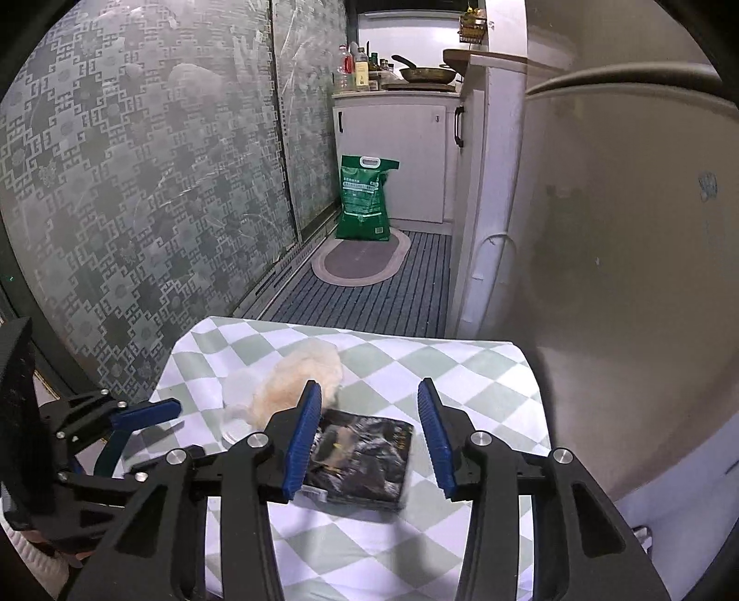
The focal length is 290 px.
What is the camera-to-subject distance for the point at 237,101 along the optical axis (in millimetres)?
572

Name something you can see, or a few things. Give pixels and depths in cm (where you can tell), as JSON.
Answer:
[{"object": "wrapper", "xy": [360, 457], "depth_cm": 14.3}, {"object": "tissue", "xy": [300, 383]}]

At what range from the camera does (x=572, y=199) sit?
16.3cm

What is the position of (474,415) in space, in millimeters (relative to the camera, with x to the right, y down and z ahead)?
(72, 70, 174)

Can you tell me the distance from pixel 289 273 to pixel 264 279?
0.154 meters

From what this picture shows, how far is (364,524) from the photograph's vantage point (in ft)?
0.413

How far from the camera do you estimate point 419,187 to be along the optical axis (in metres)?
1.260

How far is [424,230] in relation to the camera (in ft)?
4.621

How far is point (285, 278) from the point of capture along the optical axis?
40.73 inches

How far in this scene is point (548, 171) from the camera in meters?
0.211

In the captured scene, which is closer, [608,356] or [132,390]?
[608,356]

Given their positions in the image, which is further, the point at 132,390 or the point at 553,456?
the point at 132,390

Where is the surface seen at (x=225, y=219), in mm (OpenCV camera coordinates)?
(-397, -255, 683)

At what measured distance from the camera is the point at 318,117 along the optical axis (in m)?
1.079

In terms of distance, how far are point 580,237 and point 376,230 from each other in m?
1.219

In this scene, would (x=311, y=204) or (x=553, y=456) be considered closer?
(x=553, y=456)

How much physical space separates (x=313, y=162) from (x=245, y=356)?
3.865 ft

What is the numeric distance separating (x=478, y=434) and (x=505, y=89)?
1.520 feet
